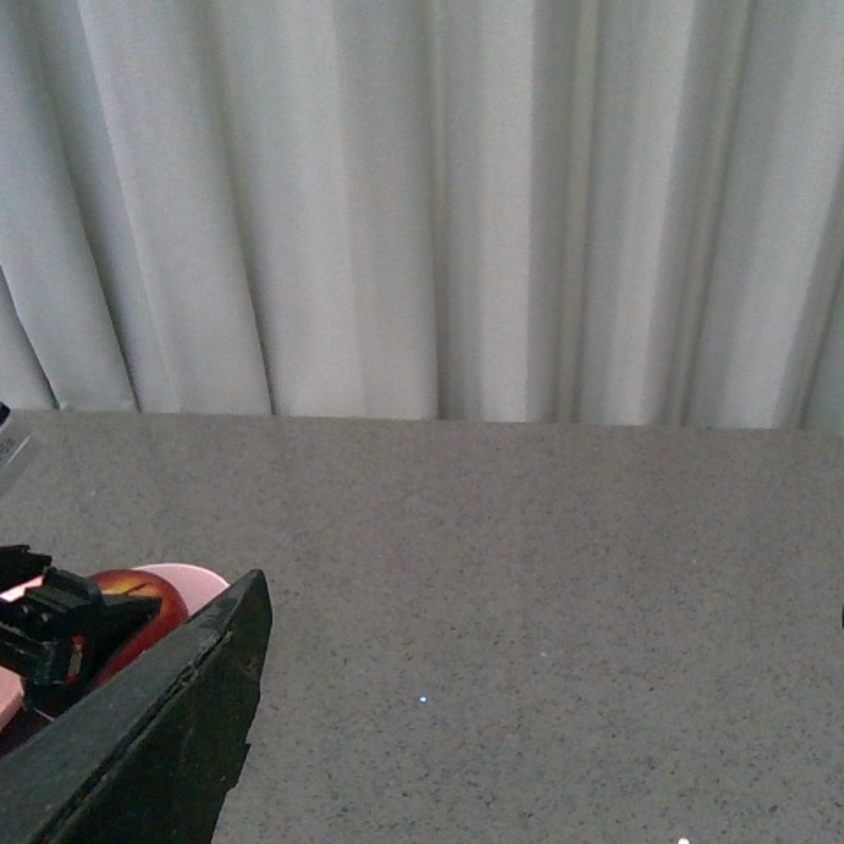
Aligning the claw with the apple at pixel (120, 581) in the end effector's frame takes 0.22 metres to the left and 0.21 metres down.
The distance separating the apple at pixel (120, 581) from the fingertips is 0.38 metres.
